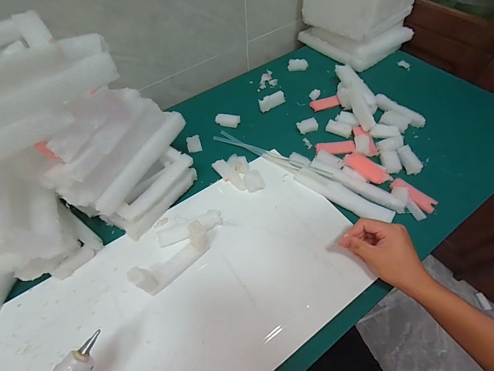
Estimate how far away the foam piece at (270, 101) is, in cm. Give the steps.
Endpoints: (259, 107), (284, 95)
Real size ≈ 6.7 cm
Apparent size = √((284 - 259)² + (107 - 95)²) = 28 px
Focal length ≈ 260 px
Depth = focal length · real size / apparent size = 260 · 6.7 / 28 = 62.2 cm
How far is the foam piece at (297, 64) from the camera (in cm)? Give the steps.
Endpoints: (287, 66), (308, 65)
Real size ≈ 5.8 cm
Apparent size = √((308 - 287)² + (66 - 65)²) = 21 px
Depth = focal length · real size / apparent size = 260 · 5.8 / 21 = 71.8 cm
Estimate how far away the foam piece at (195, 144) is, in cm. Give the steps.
Endpoints: (193, 135), (197, 152)
Real size ≈ 3.9 cm
Apparent size = √((197 - 193)² + (152 - 135)²) = 17 px
Depth = focal length · real size / apparent size = 260 · 3.9 / 17 = 59.6 cm
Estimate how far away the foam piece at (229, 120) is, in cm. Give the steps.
Endpoints: (214, 119), (240, 122)
Real size ≈ 6.0 cm
Apparent size = √((240 - 214)² + (122 - 119)²) = 26 px
Depth = focal length · real size / apparent size = 260 · 6.0 / 26 = 60.0 cm
